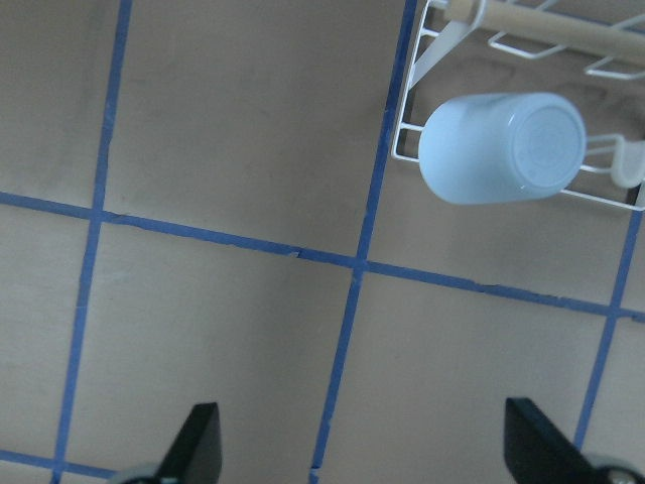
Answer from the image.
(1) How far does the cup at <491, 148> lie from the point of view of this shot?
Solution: Approximately 26.1cm
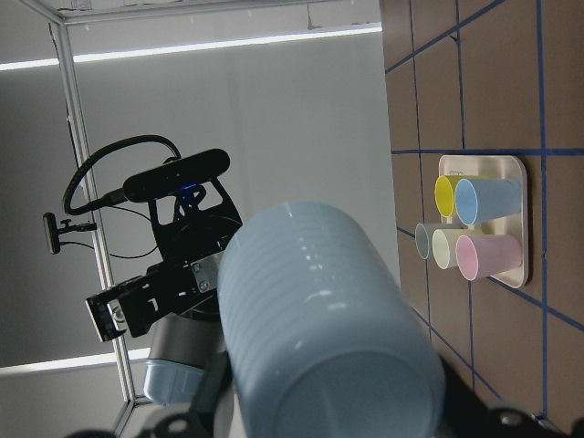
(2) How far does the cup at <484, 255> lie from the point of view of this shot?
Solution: Approximately 67.6cm
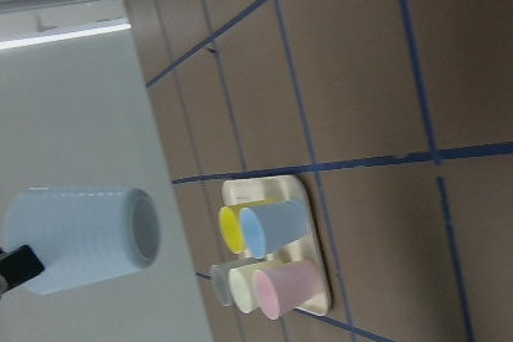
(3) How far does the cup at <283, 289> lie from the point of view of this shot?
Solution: Approximately 74.4cm
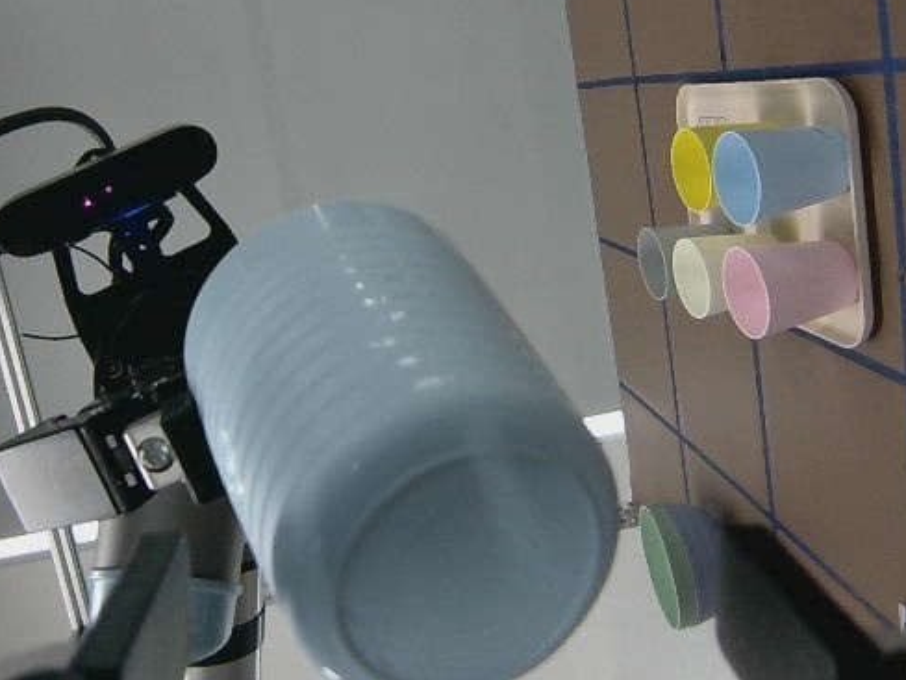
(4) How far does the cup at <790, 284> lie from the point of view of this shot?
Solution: Approximately 67.5cm
